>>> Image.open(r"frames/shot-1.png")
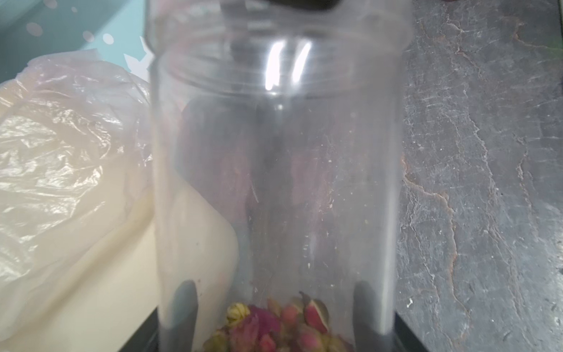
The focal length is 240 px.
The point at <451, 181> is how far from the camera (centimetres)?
27.6 cm or so.

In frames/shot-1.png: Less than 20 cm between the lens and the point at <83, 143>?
Yes

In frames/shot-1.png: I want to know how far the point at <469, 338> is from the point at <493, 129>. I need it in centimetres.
Estimated: 21.2 cm.

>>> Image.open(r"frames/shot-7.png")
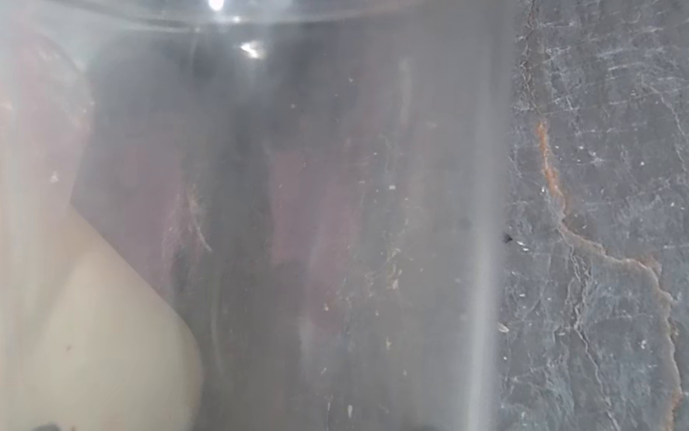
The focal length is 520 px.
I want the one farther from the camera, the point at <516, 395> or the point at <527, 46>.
The more distant is the point at <527, 46>.

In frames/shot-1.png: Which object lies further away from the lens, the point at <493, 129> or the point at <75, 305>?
The point at <493, 129> is deeper.

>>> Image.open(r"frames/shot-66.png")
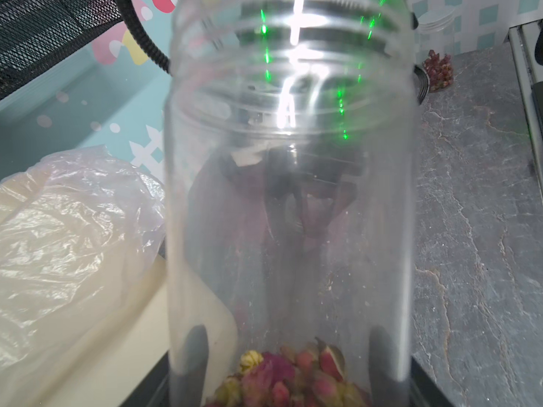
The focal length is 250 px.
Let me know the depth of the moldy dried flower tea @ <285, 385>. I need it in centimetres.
Approximately 5.5 cm.

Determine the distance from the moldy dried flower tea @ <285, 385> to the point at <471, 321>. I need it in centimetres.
Approximately 26.8 cm.

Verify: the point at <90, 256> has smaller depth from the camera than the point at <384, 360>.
No

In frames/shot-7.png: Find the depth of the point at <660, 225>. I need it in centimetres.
The depth is 31.5 cm.

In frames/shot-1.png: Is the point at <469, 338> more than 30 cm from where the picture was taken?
No

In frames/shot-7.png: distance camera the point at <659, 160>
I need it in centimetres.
33.3 cm from the camera.

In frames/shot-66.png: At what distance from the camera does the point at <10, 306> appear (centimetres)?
Looks like 13.9 cm.

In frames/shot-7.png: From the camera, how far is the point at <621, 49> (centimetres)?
Somewhere near 37.7 cm.

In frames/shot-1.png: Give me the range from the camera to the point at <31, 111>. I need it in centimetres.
That's 12.8 cm.

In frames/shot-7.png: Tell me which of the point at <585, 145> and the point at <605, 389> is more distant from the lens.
Probably the point at <585, 145>.

